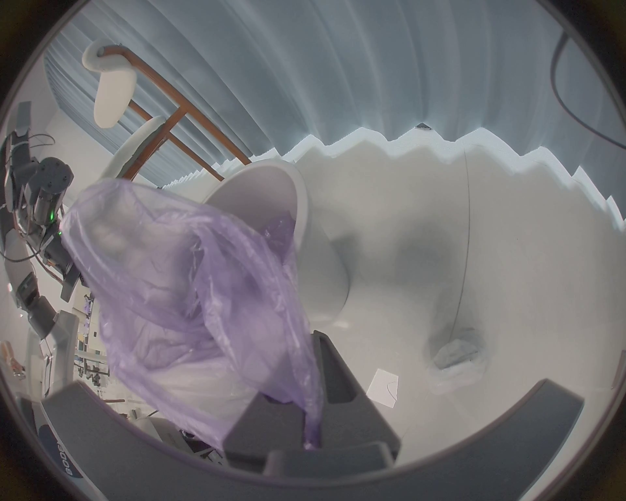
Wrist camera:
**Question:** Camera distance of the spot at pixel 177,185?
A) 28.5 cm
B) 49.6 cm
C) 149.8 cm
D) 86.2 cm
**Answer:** C

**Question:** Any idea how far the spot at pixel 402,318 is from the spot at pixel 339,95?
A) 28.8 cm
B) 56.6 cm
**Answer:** B

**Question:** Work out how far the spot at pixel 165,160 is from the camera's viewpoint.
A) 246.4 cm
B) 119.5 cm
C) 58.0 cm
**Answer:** B

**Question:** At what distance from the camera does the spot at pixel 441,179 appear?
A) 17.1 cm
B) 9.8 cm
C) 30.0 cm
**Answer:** C

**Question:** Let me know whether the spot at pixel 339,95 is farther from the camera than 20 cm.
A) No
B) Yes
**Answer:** B

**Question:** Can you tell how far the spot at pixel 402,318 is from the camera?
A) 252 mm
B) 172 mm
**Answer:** A

